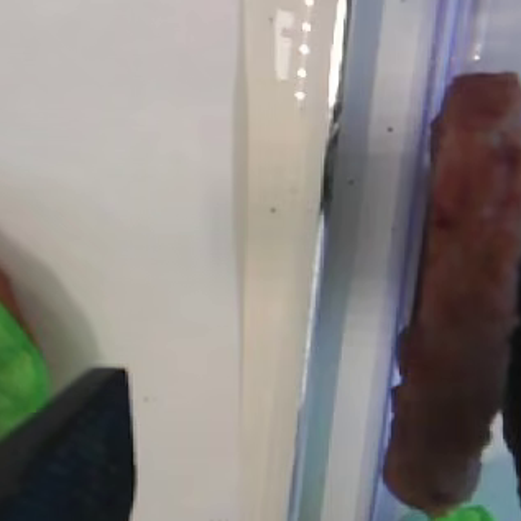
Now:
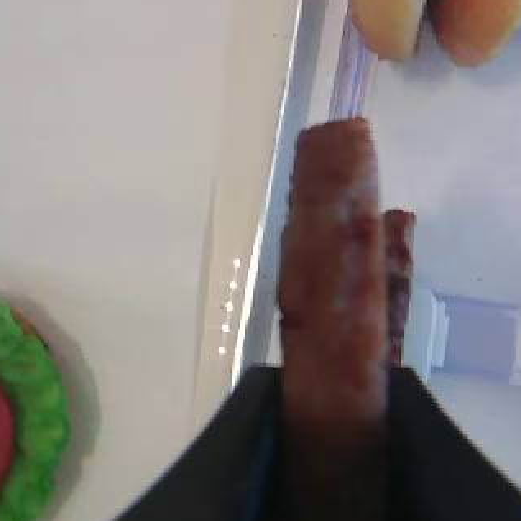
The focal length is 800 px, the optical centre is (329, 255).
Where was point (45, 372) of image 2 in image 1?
[5, 337]
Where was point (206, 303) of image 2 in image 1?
[249, 203]
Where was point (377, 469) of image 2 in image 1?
on the gripper
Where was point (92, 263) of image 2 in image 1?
[56, 145]
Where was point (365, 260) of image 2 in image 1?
moved
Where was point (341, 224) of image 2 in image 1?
moved
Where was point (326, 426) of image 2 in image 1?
moved
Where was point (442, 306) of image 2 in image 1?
out of view
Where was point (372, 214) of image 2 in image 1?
moved
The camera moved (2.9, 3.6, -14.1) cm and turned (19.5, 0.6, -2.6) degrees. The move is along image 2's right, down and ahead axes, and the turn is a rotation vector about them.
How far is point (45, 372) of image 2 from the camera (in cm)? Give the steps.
In image 1: (5, 337)
Lens distortion: small
With the camera's turn undone = (5, 337) rotated by (-19.5, -0.6, 2.6) degrees = (-47, 618)
Parallax in y = 618 - 372 = 246 px
Pixels from centre = 618 - 255 = 363 px
Depth = (focal length · move down - pixels from centre · move ahead) / parallax = (800 · 3.6 - 363 · (-14.1)) / 246 = (2880 - (-5118.3)) / 246 = 7998.3 / 246 = 32.5 cm
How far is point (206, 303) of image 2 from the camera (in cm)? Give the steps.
In image 1: (249, 203)
Lens distortion: small
With the camera's turn undone = (249, 203) rotated by (-19.5, -0.6, 2.6) degrees = (234, 477)
Parallax in y = 477 - 303 = 174 px
Pixels from centre = 477 - 255 = 222 px
Depth = (focal length · move down - pixels from centre · move ahead) / parallax = (800 · 3.6 - 222 · (-14.1)) / 174 = (2880 - (-3130.2)) / 174 = 6010.2 / 174 = 34.5 cm
